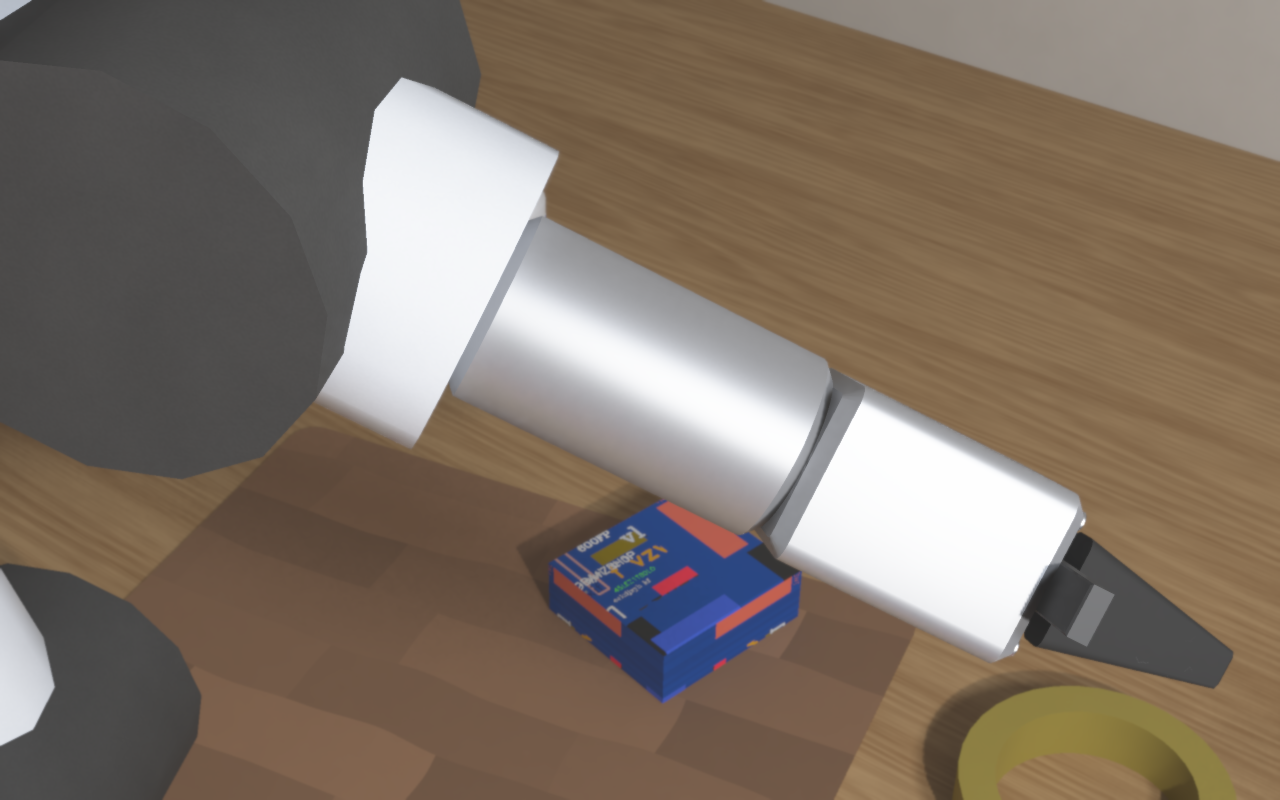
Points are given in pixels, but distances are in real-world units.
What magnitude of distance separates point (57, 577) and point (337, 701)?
0.614 ft

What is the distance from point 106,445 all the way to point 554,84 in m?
0.839

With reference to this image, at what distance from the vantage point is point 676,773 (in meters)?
0.709

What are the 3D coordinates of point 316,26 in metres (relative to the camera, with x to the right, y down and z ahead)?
(-0.066, -0.077, 0.367)

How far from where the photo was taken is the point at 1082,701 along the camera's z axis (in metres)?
0.712

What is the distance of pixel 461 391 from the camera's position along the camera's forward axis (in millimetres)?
396

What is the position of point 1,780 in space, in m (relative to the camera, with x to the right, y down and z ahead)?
(-0.185, 0.110, 0.518)

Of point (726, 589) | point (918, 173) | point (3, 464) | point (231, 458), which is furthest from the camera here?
point (918, 173)

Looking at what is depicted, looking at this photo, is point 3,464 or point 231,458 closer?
point 231,458

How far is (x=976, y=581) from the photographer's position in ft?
1.297

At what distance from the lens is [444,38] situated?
1.342 feet

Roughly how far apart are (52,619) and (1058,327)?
0.585m

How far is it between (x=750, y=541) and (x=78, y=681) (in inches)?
12.49

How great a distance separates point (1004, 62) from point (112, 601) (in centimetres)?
80.3

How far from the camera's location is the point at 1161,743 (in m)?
0.697

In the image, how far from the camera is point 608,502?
84.4 centimetres

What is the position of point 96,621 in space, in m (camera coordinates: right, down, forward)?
(-0.173, 0.070, 0.569)

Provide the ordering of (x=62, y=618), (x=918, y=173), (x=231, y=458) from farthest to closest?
1. (x=918, y=173)
2. (x=62, y=618)
3. (x=231, y=458)

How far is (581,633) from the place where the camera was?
769mm

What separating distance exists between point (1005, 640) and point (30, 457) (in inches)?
23.72

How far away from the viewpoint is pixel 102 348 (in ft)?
1.195

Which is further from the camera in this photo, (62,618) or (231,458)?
(62,618)
